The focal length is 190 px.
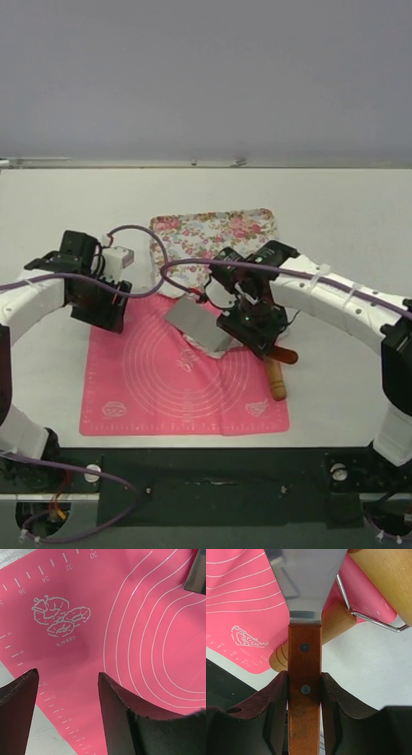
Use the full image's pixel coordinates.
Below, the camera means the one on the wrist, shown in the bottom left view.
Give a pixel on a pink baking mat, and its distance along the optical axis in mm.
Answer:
(149, 634), 178 mm

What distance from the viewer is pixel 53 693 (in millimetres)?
178

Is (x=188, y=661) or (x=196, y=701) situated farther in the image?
(x=196, y=701)

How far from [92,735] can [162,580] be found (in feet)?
0.592

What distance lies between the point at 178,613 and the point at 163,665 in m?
0.054

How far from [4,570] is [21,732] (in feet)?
0.347

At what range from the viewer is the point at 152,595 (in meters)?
0.159

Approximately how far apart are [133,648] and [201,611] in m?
0.068

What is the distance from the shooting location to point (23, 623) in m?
0.138

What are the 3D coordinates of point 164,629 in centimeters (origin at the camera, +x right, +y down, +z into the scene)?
(5.4, -2.1, 17.9)

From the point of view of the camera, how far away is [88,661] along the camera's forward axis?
172 mm

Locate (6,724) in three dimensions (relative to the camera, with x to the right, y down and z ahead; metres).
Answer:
(-0.043, 0.033, 0.077)

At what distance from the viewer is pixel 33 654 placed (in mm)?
153

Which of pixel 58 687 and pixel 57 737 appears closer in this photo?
pixel 58 687

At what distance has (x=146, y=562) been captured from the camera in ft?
0.478

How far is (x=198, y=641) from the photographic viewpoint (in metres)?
0.197

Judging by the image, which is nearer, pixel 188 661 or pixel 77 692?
pixel 77 692

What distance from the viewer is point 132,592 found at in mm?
154
